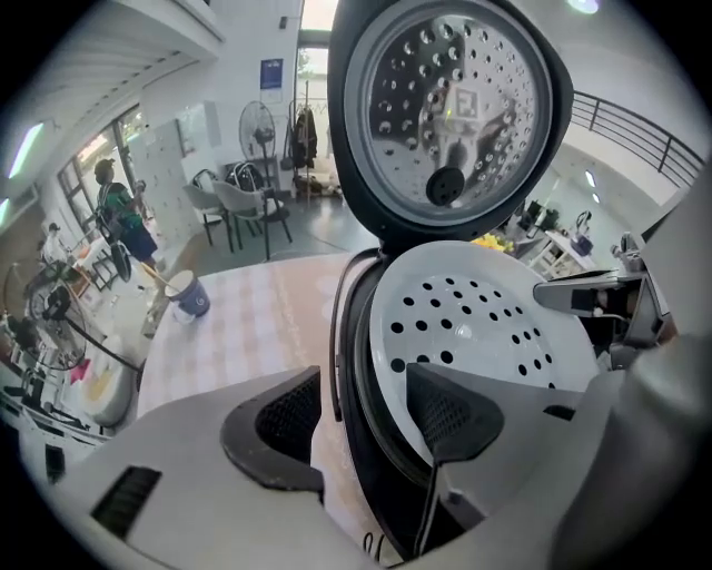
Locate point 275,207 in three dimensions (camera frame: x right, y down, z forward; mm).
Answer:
(-766, -683, 1328)

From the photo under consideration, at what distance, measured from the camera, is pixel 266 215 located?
4.038ft

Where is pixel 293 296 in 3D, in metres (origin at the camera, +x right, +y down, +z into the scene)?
(-0.155, 0.028, 0.365)

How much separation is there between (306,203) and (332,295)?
2532 millimetres

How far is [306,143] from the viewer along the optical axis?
1.787 metres

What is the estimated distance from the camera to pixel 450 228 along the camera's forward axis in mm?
168

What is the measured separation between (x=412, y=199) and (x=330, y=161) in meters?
3.050

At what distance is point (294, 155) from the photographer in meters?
1.983

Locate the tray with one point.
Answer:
(477, 324)

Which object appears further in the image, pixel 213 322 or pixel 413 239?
pixel 213 322

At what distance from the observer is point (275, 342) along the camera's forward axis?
0.292 meters

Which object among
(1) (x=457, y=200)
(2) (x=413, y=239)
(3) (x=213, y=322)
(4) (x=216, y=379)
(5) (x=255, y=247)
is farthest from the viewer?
(5) (x=255, y=247)

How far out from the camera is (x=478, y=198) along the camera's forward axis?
169 millimetres

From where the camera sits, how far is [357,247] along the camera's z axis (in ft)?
6.017

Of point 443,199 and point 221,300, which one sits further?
point 221,300

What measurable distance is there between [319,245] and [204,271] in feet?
4.225

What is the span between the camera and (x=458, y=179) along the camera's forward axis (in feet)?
0.491

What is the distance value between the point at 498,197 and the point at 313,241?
6.078 feet
